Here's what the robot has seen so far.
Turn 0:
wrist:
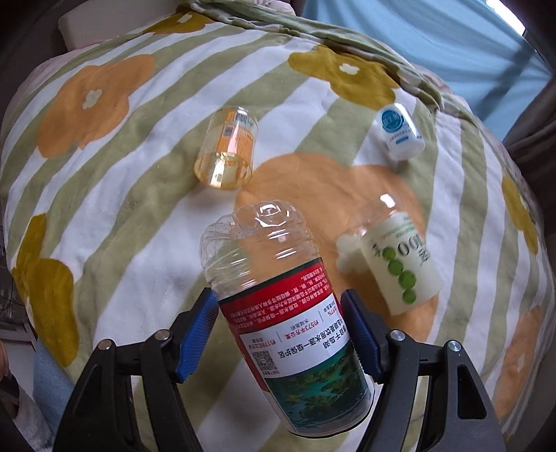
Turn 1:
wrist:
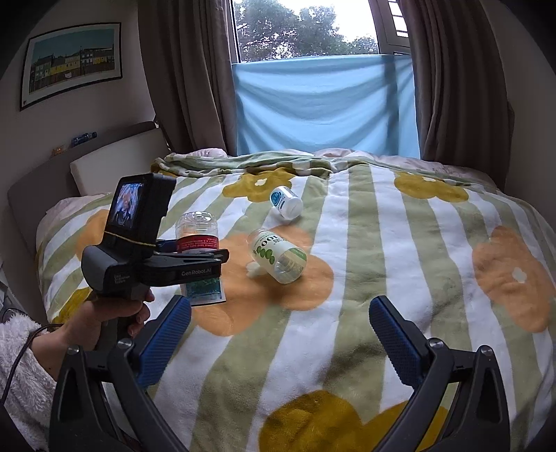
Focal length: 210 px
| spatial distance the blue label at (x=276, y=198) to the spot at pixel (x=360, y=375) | 43.3 cm |
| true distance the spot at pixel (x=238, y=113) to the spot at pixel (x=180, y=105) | 38.6 cm |
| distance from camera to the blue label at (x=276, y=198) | 53.1 cm |
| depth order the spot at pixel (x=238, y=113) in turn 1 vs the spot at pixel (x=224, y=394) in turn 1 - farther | the spot at pixel (x=238, y=113) in turn 1 |
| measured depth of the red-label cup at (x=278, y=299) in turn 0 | 8.7 cm |
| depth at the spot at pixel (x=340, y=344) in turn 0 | 8.9 cm |
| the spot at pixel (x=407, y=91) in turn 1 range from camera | 79.2 cm |
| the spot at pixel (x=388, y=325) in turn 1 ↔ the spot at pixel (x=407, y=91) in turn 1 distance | 126.8 cm |
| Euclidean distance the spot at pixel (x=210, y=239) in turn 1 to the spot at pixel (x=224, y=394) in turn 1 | 19.4 cm |
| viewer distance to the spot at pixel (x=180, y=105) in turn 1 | 105.2 cm |
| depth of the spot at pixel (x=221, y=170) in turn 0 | 21.8 cm |
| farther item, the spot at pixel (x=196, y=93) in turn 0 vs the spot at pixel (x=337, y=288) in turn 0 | the spot at pixel (x=196, y=93) in turn 0 |
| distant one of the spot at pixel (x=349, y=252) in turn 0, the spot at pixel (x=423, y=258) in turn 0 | the spot at pixel (x=349, y=252) in turn 0 |
